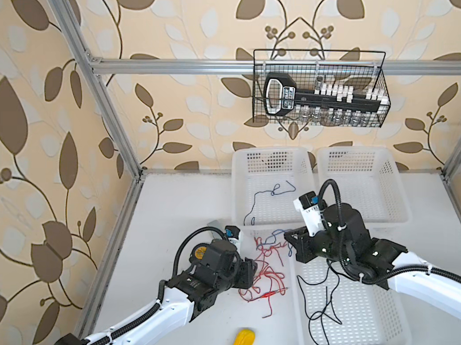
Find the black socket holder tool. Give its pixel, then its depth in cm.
(281, 95), 85.1 cm
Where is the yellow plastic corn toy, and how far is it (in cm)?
(243, 344), 80.3 cm
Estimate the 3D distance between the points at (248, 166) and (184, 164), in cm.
24.8
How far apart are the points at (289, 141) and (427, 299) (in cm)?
76.4
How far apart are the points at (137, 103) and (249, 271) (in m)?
0.67
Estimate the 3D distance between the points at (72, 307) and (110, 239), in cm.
26.2
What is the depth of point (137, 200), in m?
1.16
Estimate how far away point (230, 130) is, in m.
1.13
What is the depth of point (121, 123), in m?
1.11
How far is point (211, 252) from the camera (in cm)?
65.3
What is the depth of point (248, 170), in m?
1.19
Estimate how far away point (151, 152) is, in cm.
120.8
